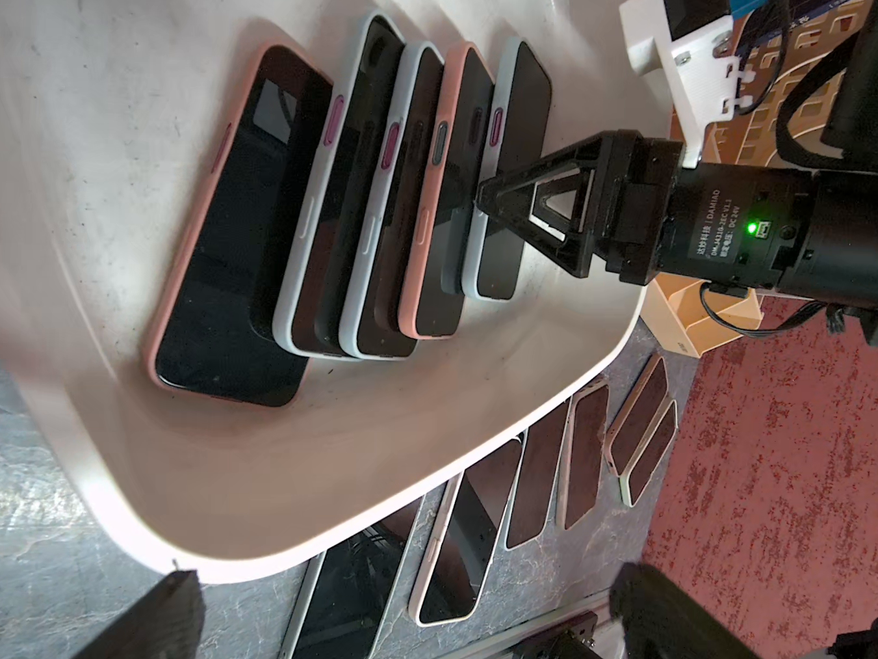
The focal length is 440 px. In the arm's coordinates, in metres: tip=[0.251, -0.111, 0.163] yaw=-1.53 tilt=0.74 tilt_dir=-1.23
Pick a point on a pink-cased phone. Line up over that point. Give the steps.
Pink-cased phone: pixel (452, 73)
Spot straight below the gripper: (208, 396)
Error right in the picture ≈ 0.139 m
Error up in the picture ≈ 0.142 m
Picture right, in the arm's axes = (cos(yaw), sin(yaw)) = (cos(-1.53), sin(-1.53)) = (0.041, -0.999)
Picture up, in the arm's axes = (-sin(yaw), cos(yaw)) = (0.999, 0.041)
Move = error right × picture right + error up × picture up = 0.139 × (0.041, -0.999) + 0.142 × (0.999, 0.041) = (0.148, -0.133) m
Goal = tip + move = (0.251, -0.111) + (0.148, -0.133) = (0.399, -0.244) m
Distance to move = √(0.148² + (-0.133)²) = 0.199 m
Lined up before the move (within 0.02 m)? 0.199 ≥ 0.02, so no
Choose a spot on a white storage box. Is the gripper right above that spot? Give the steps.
White storage box: pixel (62, 68)
Spot straight below the gripper: (208, 396)
Error right in the picture ≈ -0.031 m
Error up in the picture ≈ 0.120 m
Picture right, in the arm's axes = (cos(yaw), sin(yaw)) = (cos(-1.53), sin(-1.53)) = (0.041, -0.999)
Picture up, in the arm's axes = (-sin(yaw), cos(yaw)) = (0.999, 0.041)
Move = error right × picture right + error up × picture up = -0.031 × (0.041, -0.999) + 0.120 × (0.999, 0.041) = (0.119, 0.036) m
Goal = tip + move = (0.251, -0.111) + (0.119, 0.036) = (0.370, -0.075) m
Distance to move = √(0.119² + 0.036²) = 0.124 m
Lined up (within 0.02 m)? 0.124 ≥ 0.02, so no
